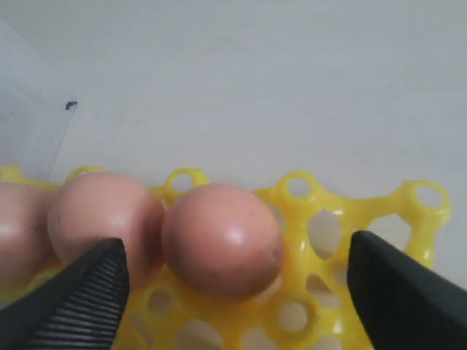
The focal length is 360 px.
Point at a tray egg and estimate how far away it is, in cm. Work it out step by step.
Pixel: (219, 236)
Edges: (163, 225), (281, 258)
Span in the image = √((281 - 163)² + (258 - 225)²) = 123 px
True span ≈ 4.4 cm
Depth = focal length · true span / span in the image = 360 · 4.4 / 123 = 12.9 cm
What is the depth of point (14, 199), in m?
0.15
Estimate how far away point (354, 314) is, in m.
0.14
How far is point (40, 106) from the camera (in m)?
0.23
